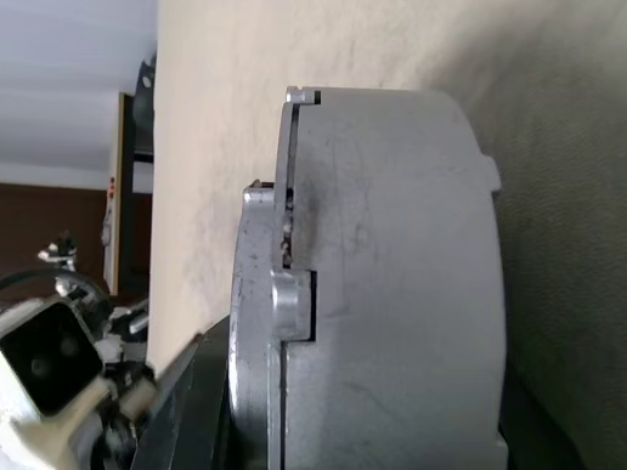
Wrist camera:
The distance between the lens and the motor housing located at x=401, y=327 is 2.3 inches.
The point at x=429, y=282 sits 2.3 inches from the camera.
The point at x=236, y=299 lies at roughly 2.7 inches from the camera.
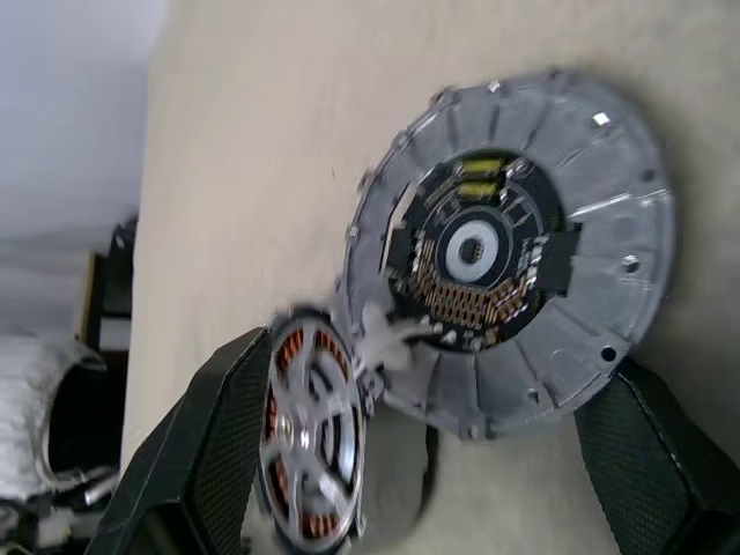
The distance between the lens and the housing located at x=310, y=444 is 5.5 inches.
The lid located at x=601, y=208 sits 3.5 inches from the camera.
The point at x=589, y=339 lies at roughly 3.4 inches from the camera.
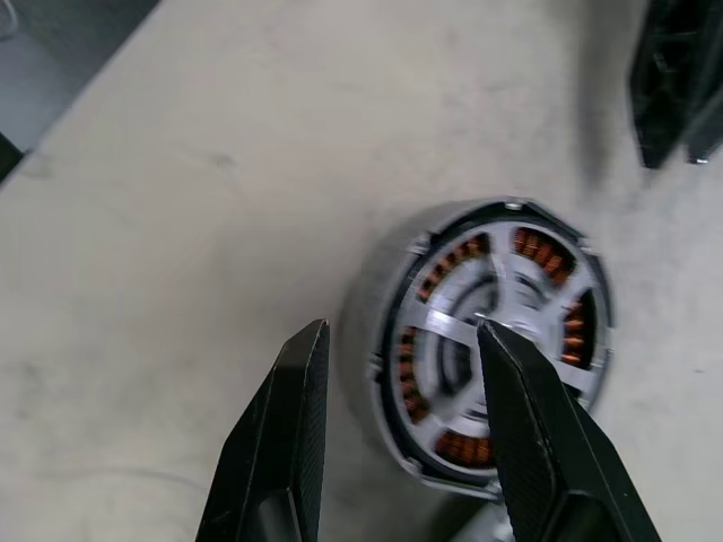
The distance between the lens and the spoked rotor located at x=453, y=328 is 5.0 inches.
The point at x=506, y=470 sits 3.2 inches from the camera.
The point at x=645, y=364 lies at roughly 8.0 inches from the camera.
